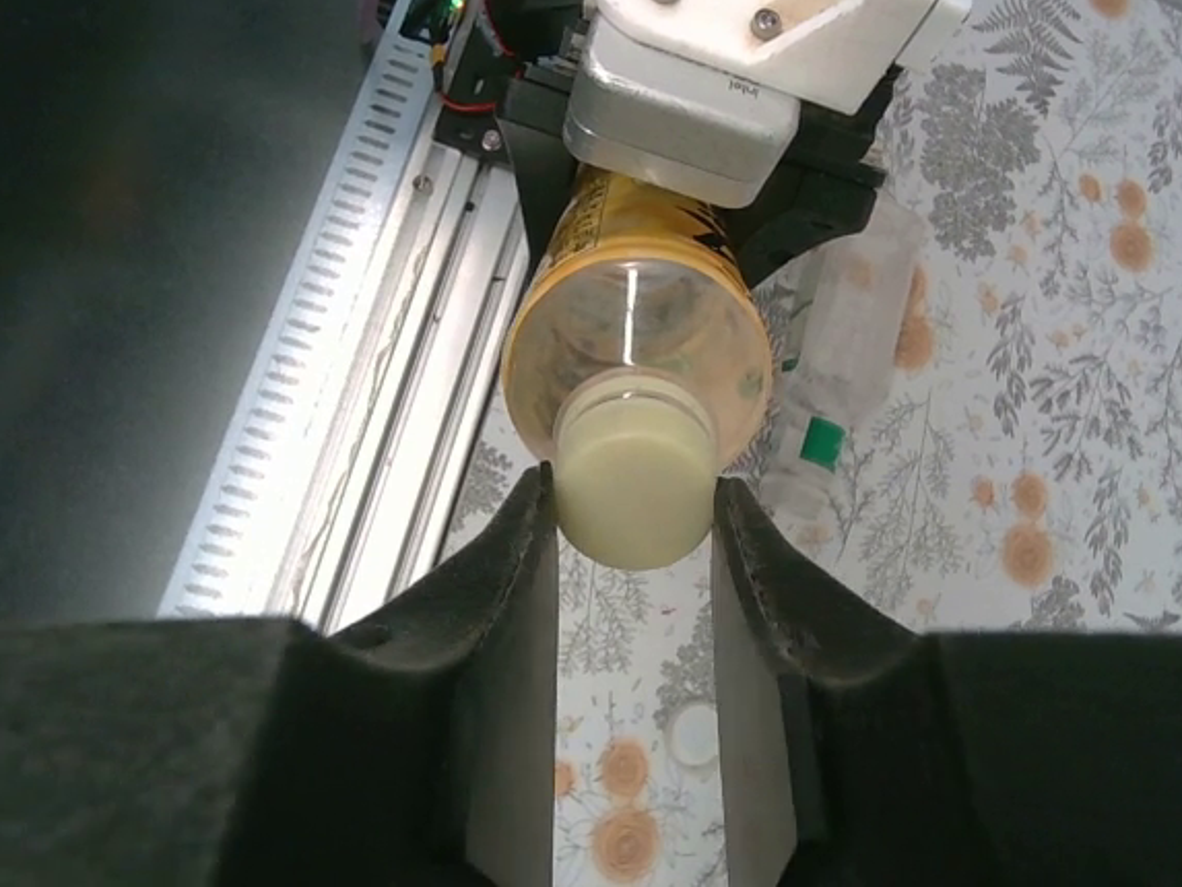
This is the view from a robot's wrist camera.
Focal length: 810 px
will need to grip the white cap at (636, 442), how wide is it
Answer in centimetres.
2.9 cm.

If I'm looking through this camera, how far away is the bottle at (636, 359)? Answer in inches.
6.8 in.

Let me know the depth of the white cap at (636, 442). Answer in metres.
0.141 m.

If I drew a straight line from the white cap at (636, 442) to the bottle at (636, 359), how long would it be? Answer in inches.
1.4 in.

